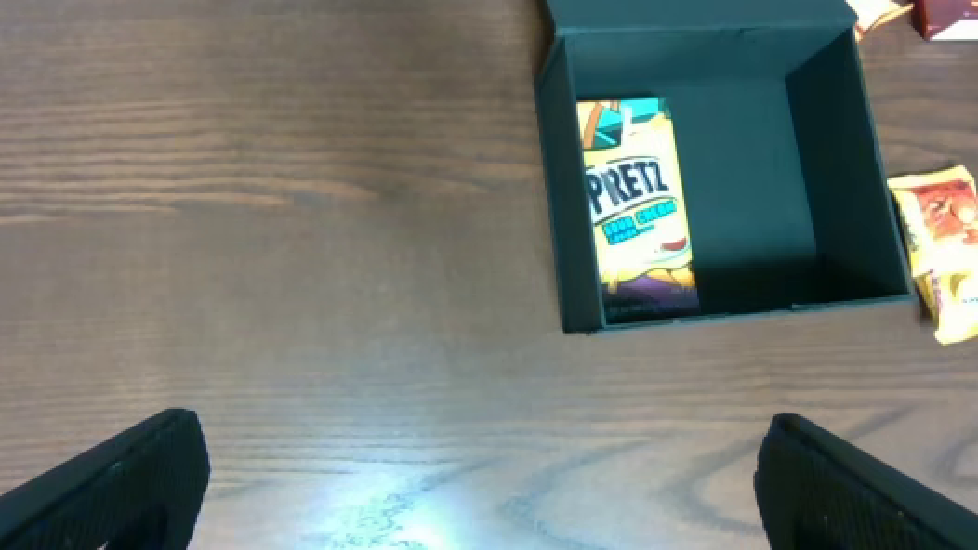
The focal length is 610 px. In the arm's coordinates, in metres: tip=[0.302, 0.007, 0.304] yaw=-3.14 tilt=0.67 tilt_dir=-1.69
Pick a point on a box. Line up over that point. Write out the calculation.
Box: at (701, 19)
Where the gripper would land: (428, 379)
Gap right in the picture: about 0.164 m
Gap up in the picture: about 0.226 m
Picture right, in the arm's axes = (cos(yaw), sin(yaw)) = (cos(-3.14), sin(-3.14)) = (-1.000, -0.002)
Picture up, in the arm's axes = (-sin(yaw), cos(yaw)) = (0.002, -1.000)
Move = gap right * picture right + gap up * picture up = 0.164 * (-1.000, -0.002) + 0.226 * (0.002, -1.000) = (-0.164, -0.226) m
New position = tip + move = (0.302, 0.007) + (-0.164, -0.226) = (0.138, -0.219) m
Distance to move = sqrt((-0.164)^2 + (-0.226)^2) = 0.279 m
Lined up to begin with (within 0.02 m)? 0.279 >= 0.02, so no
